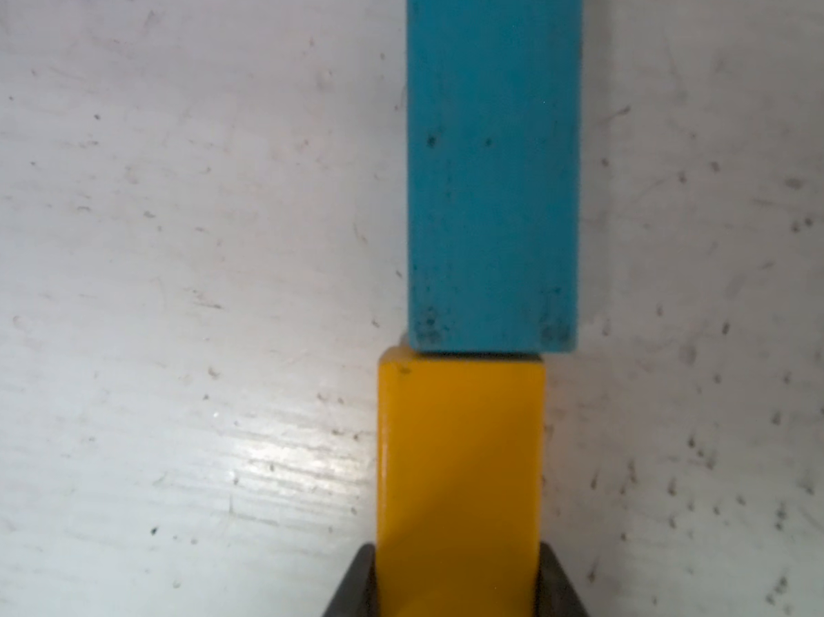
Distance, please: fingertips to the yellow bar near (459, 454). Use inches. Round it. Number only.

1

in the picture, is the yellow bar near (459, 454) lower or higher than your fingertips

higher

